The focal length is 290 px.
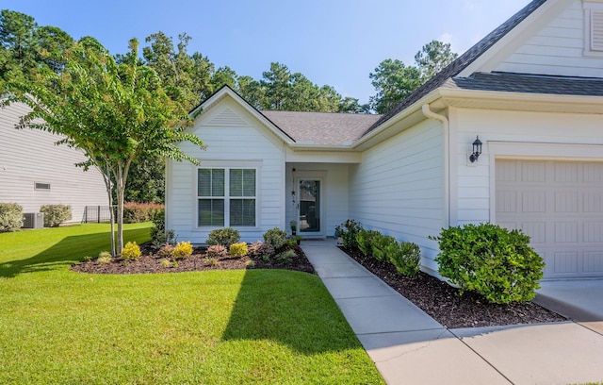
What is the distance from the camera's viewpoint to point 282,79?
31.3m

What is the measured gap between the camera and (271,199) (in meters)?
8.70

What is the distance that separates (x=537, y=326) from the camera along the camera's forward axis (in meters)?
3.62

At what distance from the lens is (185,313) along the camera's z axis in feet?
12.9

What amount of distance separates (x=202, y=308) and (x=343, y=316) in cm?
200

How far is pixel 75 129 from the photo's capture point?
20.1 feet

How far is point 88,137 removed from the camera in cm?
625

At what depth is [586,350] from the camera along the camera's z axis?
3051 mm

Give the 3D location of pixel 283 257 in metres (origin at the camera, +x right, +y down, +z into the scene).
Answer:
(-0.43, 1.52, 6.82)

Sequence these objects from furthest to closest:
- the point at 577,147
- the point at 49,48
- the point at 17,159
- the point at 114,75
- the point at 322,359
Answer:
1. the point at 49,48
2. the point at 17,159
3. the point at 114,75
4. the point at 577,147
5. the point at 322,359

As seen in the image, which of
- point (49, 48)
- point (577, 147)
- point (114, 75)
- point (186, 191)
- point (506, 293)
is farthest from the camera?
point (49, 48)

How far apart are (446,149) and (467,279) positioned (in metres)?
2.12

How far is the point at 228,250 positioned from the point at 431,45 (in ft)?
96.0

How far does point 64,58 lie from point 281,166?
18.3ft

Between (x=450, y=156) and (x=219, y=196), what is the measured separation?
6228mm

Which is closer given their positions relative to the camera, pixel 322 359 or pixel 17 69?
pixel 322 359

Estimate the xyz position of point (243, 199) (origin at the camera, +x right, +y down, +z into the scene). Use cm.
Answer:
(-173, 21, 865)

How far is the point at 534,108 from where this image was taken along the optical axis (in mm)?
4930

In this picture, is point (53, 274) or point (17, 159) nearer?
point (53, 274)

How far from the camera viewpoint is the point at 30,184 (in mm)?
14500

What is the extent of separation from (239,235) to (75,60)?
19.0 feet

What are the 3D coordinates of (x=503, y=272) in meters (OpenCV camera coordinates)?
(2.71, 1.07, 3.88)

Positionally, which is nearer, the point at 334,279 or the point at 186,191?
the point at 334,279
